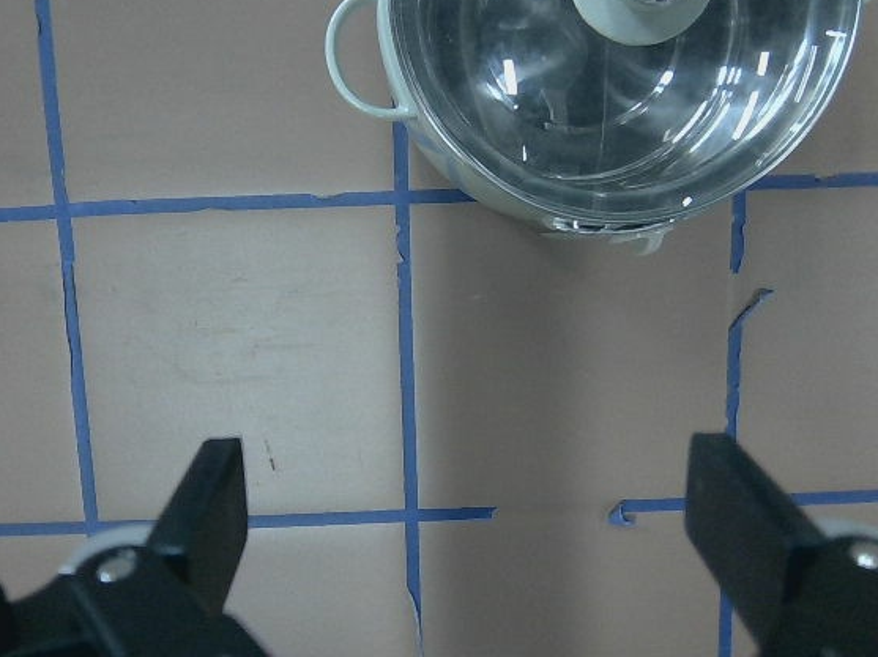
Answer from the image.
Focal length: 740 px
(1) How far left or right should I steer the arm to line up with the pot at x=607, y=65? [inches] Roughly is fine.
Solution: 4 right
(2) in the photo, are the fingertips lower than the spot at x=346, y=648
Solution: no
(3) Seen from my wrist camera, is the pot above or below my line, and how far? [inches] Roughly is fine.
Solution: 4 up
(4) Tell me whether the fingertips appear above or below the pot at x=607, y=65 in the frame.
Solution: below
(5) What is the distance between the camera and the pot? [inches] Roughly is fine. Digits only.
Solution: 17
